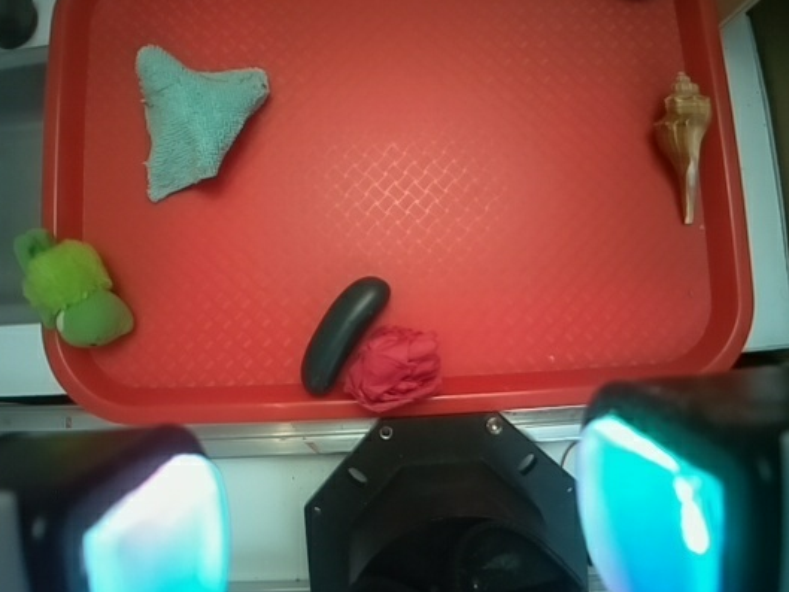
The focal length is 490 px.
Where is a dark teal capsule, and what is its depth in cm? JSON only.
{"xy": [340, 334], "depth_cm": 27.3}
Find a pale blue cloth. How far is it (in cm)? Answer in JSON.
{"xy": [190, 118], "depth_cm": 28.7}
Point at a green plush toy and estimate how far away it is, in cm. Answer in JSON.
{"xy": [73, 291], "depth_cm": 26.7}
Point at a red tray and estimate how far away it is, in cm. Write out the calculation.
Location: (401, 112)
Opposite edges: (43, 174), (735, 156)
Span in pixels = √((735 - 43)² + (174 - 156)²) = 692 px
True span ≈ 42.2 cm
Distance from the camera = focal length × true span / span in pixels = 490 × 42.2 / 692 = 29.9 cm
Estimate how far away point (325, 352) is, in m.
0.273
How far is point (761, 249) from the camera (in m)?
0.307
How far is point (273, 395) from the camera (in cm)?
28.7
